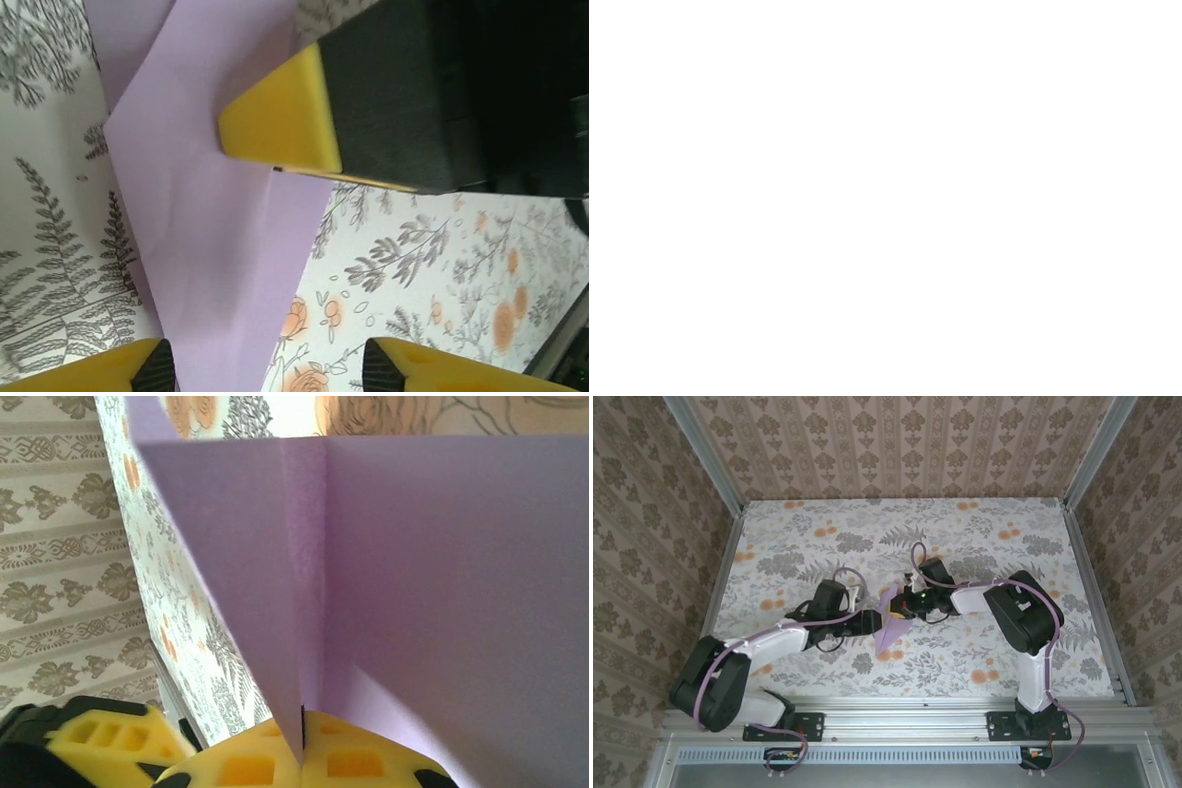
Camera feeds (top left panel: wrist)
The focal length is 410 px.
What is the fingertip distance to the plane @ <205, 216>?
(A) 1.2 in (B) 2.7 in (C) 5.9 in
(B)
